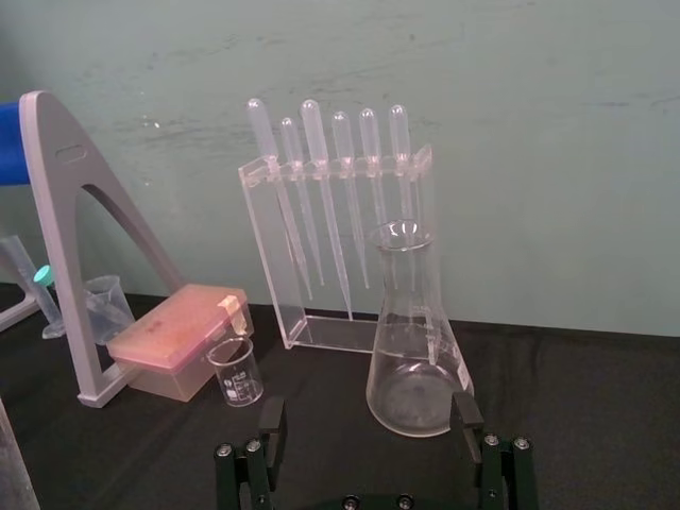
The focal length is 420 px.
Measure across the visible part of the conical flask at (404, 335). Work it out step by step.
Actual size ~ 15.9 cm
Endpoints: (376, 230), (431, 435)
Size in the image = sqrt((431 - 376)**2 + (435 - 230)**2) = 212 px
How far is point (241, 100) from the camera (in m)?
0.69
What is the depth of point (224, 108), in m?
0.71
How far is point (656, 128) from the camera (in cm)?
50.5
